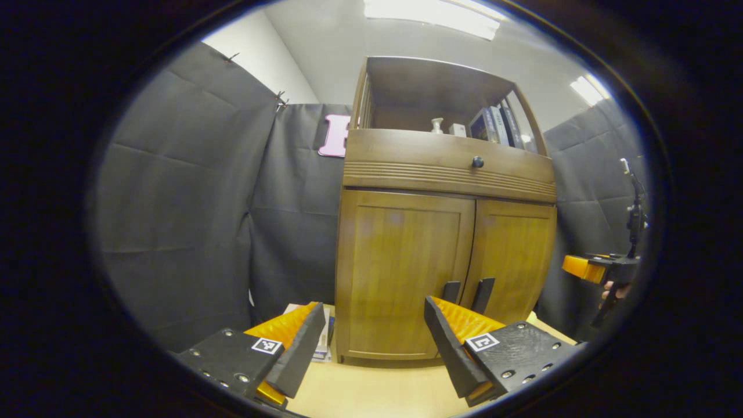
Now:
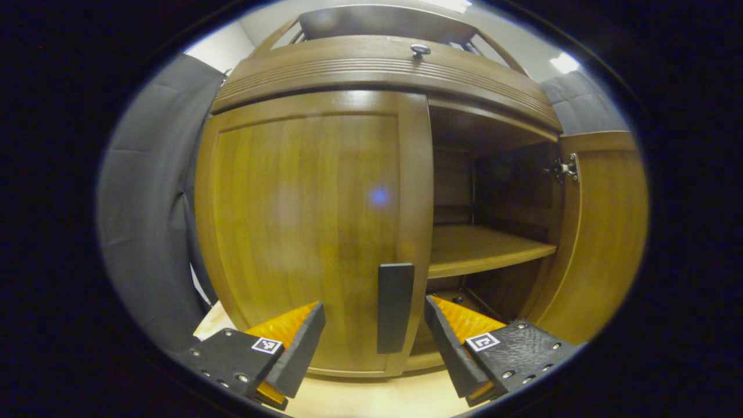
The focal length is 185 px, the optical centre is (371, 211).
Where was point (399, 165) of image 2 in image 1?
[457, 239]
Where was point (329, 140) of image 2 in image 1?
[429, 226]
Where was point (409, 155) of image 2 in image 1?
[462, 235]
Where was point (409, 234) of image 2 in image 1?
[457, 270]
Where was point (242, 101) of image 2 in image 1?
[371, 186]
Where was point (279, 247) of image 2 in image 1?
[395, 274]
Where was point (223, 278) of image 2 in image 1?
[343, 291]
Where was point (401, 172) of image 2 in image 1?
[458, 242]
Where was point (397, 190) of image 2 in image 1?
[455, 250]
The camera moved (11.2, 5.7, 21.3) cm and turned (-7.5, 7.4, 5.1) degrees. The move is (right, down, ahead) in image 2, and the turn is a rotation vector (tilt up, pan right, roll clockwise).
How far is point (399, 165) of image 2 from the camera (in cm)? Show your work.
In image 1: (457, 239)
Lens distortion: too large to triangulate
Depth by eye ≈ 17.5 cm
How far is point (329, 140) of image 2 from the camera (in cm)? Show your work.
In image 1: (429, 226)
Lens distortion: too large to triangulate
Depth by eye ≈ 16.8 cm
